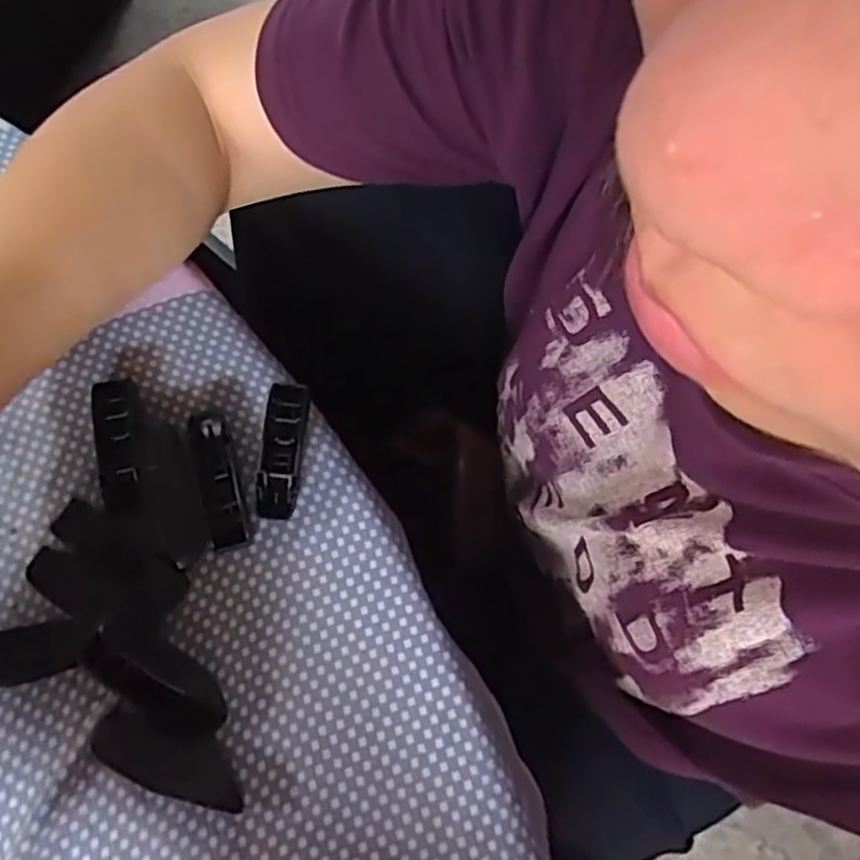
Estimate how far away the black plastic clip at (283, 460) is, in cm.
30.3
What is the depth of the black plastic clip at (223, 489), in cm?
30.1
